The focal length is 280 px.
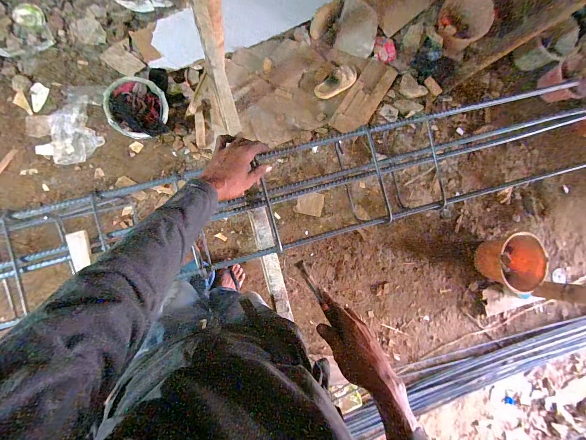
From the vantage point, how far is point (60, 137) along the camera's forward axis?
1.258 m

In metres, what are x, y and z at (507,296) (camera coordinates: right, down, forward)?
(1.045, 0.373, 1.380)

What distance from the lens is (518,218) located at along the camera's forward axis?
1470 mm

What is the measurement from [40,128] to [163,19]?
74.9cm

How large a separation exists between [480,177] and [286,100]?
3.576ft

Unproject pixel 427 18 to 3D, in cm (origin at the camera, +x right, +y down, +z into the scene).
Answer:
(71.0, -105.9, 149.2)

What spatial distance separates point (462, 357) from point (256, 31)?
1964 mm

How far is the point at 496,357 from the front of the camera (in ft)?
4.727

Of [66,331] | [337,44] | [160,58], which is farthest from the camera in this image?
[337,44]

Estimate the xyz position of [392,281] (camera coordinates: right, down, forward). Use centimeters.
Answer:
(48.5, 29.8, 137.4)

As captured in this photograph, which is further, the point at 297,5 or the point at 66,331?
the point at 297,5

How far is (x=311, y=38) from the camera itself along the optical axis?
4.744 ft

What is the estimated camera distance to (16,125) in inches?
48.86

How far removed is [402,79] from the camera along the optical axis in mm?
1497

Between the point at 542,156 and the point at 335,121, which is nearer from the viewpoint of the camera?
the point at 335,121

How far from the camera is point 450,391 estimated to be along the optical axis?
4.598 ft

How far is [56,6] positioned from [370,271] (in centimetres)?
186.6

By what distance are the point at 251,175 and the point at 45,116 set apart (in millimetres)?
1338

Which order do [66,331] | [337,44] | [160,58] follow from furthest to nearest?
[337,44] > [160,58] > [66,331]

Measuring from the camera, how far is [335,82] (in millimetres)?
1431

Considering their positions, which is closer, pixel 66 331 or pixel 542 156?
pixel 66 331

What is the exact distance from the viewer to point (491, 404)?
4.747 feet

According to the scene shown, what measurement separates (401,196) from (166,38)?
4.484 ft
